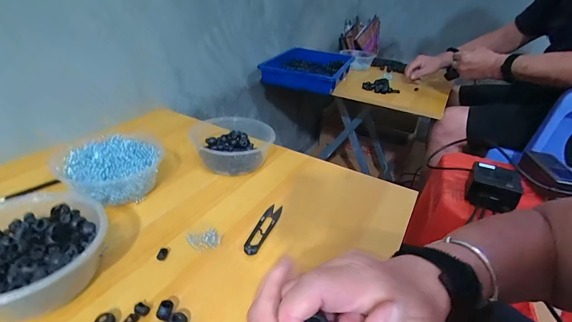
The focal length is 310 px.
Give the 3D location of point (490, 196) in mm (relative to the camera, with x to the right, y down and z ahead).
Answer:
(331, 57, 507)

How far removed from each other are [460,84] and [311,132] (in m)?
0.573

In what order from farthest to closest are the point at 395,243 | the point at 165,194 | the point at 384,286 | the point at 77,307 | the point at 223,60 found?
1. the point at 223,60
2. the point at 165,194
3. the point at 395,243
4. the point at 77,307
5. the point at 384,286

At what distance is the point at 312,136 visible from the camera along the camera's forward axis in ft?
4.430

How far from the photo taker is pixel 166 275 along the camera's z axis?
336 millimetres

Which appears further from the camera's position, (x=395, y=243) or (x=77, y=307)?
(x=395, y=243)

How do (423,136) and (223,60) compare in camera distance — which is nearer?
(223,60)

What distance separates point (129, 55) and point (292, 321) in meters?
0.626

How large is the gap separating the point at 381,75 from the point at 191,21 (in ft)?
2.076

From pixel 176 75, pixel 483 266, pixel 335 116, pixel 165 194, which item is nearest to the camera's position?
pixel 483 266

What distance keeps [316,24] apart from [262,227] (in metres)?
1.182

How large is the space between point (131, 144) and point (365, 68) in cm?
82.1

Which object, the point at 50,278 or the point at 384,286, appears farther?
the point at 50,278

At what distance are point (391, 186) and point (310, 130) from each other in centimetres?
82.0

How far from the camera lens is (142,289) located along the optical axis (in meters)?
0.318

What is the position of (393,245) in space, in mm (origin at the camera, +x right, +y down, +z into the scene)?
(136, 107, 399)

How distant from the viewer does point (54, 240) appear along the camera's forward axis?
1.038 ft

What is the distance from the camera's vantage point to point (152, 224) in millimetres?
399

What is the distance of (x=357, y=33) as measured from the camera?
1185 mm

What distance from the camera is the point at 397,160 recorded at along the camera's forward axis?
1.393 metres

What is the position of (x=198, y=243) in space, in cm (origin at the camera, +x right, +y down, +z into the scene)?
(-10.5, 9.9, 37.6)

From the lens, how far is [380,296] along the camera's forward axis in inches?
6.58

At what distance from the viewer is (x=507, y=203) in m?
0.497
